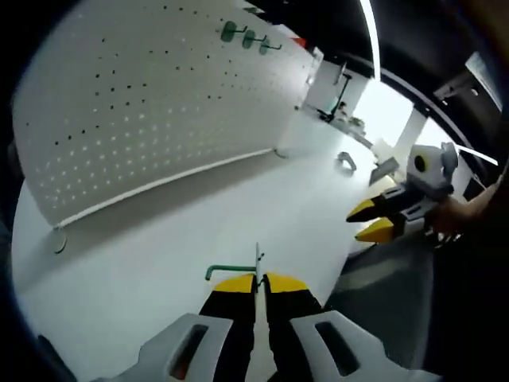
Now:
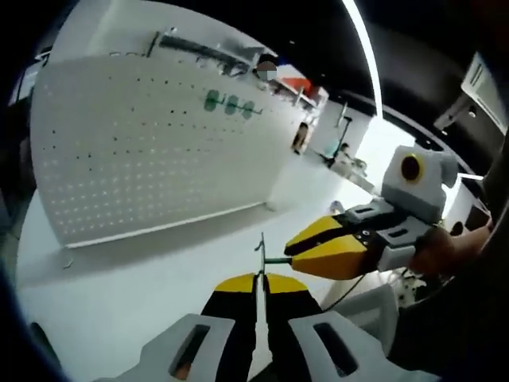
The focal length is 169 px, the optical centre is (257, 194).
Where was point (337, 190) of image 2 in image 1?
[340, 144]
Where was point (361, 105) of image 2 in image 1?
[359, 67]
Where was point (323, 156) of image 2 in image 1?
[322, 112]
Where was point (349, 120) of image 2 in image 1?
[348, 78]
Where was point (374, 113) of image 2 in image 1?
[372, 76]
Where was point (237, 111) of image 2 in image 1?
[255, 44]
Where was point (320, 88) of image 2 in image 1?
[315, 48]
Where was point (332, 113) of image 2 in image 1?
[328, 72]
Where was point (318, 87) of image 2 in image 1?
[313, 47]
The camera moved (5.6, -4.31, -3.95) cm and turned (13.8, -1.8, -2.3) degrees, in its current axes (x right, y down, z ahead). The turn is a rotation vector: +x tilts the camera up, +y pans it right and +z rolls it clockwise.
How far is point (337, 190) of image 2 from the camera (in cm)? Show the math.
Match in image 1: (340, 144)
Lens distortion: too large to triangulate
Depth ≈ 121.1 cm
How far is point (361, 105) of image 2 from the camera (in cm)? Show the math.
Match in image 1: (359, 67)
Lens distortion: too large to triangulate
Depth ≈ 424.2 cm
